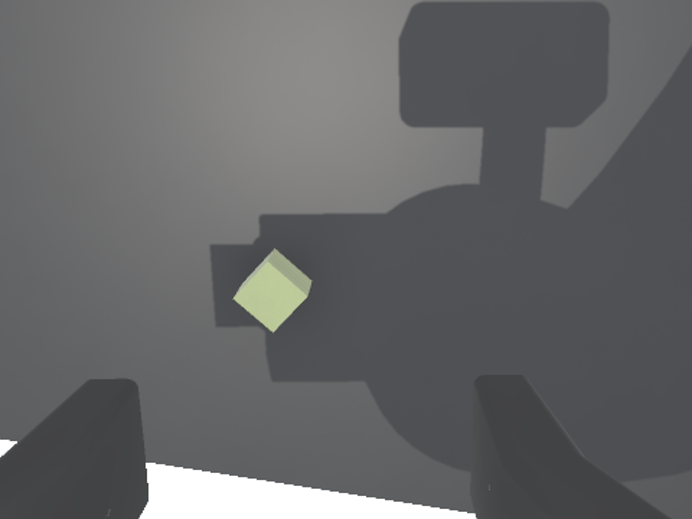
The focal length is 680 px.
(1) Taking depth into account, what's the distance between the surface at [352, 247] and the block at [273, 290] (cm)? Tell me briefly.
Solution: 4.5 cm
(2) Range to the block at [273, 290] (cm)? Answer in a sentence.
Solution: I'd estimate 30.5 cm.
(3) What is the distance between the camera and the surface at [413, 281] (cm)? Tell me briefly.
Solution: Depth: 32.7 cm.
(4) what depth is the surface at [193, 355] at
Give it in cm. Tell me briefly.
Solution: 34.1 cm.
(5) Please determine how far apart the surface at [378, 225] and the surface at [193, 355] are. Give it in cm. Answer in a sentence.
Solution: The distance is about 11.3 cm.
